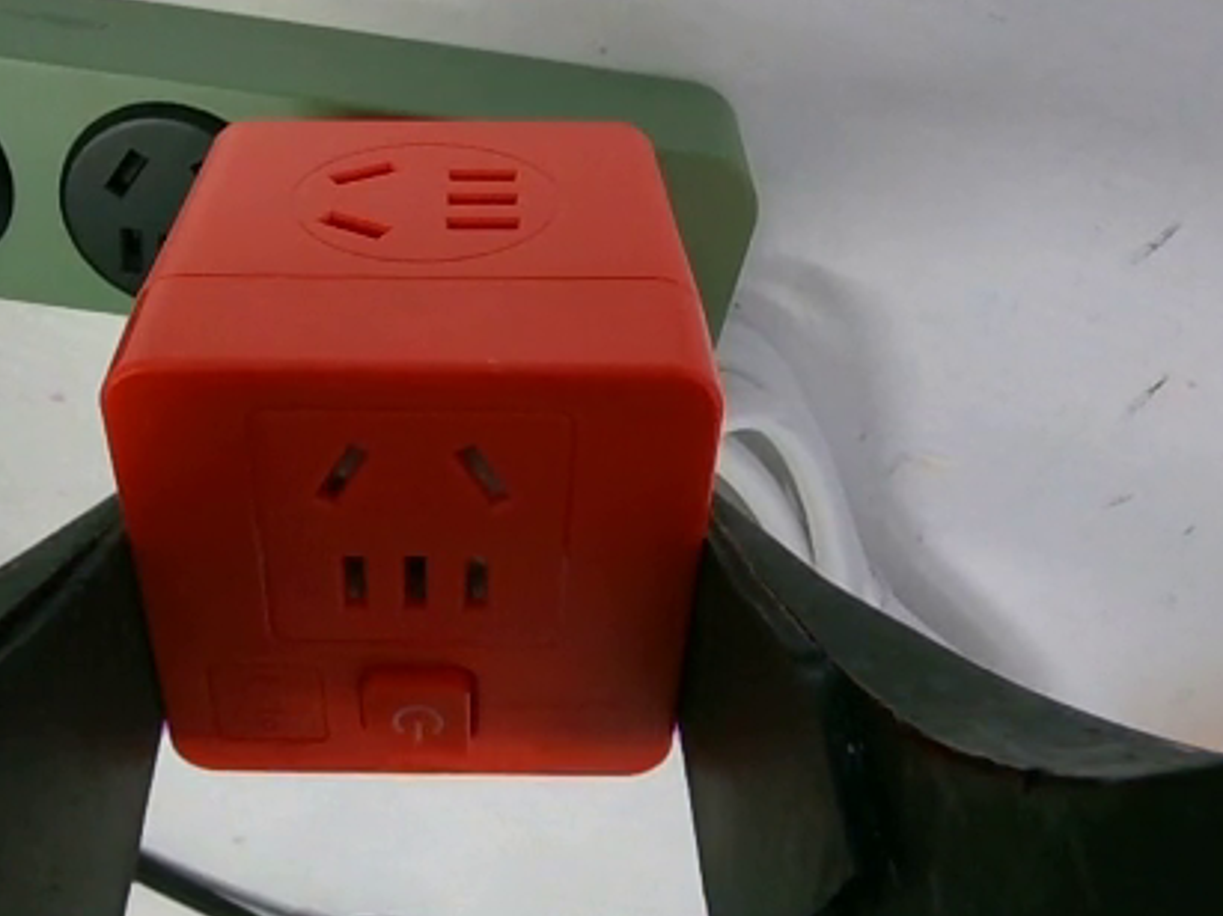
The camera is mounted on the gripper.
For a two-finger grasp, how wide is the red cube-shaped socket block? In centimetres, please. 5.7 cm
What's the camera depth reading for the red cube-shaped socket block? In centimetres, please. 10.6 cm
